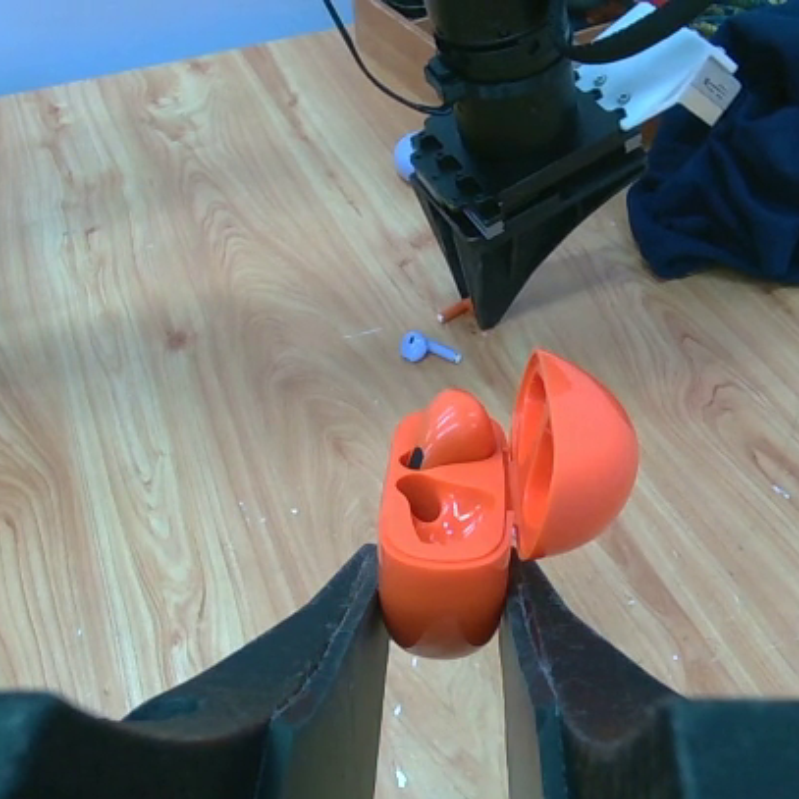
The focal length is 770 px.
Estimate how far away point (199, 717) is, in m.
0.068
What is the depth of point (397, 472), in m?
0.126
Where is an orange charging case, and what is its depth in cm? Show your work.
Pixel: (470, 491)
Endpoints: (380, 594), (599, 382)
Span in pixels = sqrt((599 - 380)**2 + (594 - 382)**2) = 305 px
Physical span ~ 4.6 cm
Distance = focal length * physical span / span in pixels = 770 * 4.6 / 305 = 11.6 cm
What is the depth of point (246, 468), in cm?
37.3
